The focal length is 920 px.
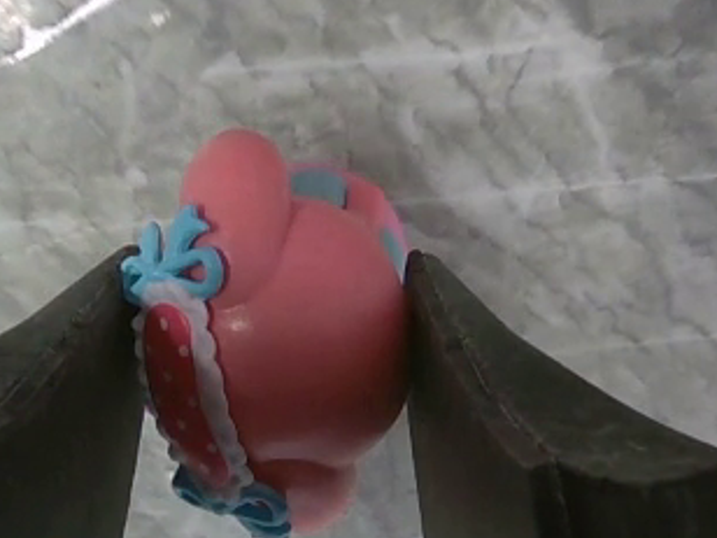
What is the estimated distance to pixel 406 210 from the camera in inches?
7.24

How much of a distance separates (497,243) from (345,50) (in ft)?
0.162

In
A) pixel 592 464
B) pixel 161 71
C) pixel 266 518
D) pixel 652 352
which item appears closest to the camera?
pixel 592 464

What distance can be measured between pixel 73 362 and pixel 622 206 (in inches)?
4.85

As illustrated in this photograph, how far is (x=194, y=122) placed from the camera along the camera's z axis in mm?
176

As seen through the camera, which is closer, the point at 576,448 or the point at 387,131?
the point at 576,448

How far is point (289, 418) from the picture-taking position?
12.7cm

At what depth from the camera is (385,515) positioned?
204 mm

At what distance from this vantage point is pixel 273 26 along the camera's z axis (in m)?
0.171

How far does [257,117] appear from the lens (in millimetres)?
177

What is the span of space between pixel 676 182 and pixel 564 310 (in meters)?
0.034

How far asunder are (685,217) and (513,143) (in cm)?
3.9

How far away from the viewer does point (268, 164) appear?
0.427ft

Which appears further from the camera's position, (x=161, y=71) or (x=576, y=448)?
(x=161, y=71)

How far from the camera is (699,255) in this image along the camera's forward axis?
19.0 cm

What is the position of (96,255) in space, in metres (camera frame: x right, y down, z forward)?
(-0.053, -0.003, 0.184)

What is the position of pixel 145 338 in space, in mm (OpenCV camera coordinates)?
(-30, 9, 127)

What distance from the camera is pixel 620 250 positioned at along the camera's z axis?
0.619 ft

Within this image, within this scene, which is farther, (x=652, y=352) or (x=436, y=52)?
(x=652, y=352)

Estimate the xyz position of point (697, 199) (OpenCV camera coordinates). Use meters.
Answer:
(0.068, -0.014, 0.186)

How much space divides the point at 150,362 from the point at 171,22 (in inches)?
2.91

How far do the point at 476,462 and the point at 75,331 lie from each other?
0.157ft

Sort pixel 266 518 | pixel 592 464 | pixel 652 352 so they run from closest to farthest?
pixel 592 464 < pixel 266 518 < pixel 652 352
